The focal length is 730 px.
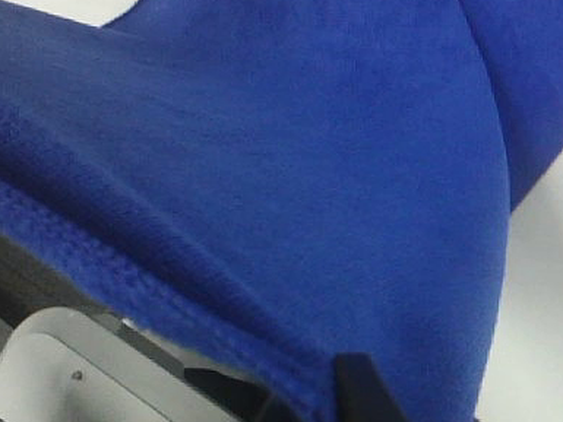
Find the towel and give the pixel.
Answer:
(325, 145)

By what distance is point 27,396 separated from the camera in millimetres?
454

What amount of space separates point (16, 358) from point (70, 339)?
3.9 centimetres

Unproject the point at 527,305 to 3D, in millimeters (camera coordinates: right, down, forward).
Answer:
(126, 49, 370)

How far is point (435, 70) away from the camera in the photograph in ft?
1.262

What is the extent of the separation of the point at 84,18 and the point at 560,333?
0.359 meters

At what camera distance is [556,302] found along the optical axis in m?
0.365

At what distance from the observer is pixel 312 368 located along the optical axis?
11.1cm

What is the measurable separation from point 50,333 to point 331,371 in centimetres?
38.3

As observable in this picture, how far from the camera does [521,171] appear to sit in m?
0.377

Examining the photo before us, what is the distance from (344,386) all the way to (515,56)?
31.6 centimetres

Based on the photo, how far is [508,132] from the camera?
378mm

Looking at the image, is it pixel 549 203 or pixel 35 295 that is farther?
pixel 35 295

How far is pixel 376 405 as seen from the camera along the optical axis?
0.320 feet

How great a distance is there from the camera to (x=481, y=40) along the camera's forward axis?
0.386m

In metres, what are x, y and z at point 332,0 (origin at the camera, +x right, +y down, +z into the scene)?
(0.029, -0.119, 0.413)

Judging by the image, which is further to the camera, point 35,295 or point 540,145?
point 35,295
